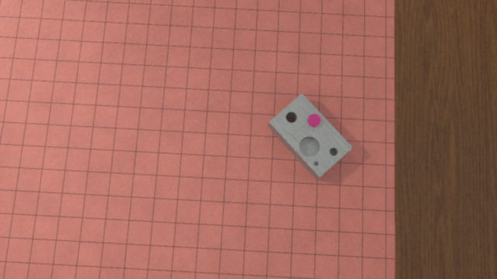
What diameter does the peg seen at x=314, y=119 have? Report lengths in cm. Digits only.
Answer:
2.5
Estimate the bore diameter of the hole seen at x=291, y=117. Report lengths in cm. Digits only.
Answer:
2.2
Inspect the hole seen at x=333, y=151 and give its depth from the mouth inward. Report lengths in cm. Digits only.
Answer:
2.9
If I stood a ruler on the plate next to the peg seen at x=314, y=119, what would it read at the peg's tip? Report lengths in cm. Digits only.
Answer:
0.8
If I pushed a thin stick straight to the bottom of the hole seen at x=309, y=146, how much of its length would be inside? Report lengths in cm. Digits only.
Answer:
1.8
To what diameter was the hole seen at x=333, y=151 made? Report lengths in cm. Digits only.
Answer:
1.6
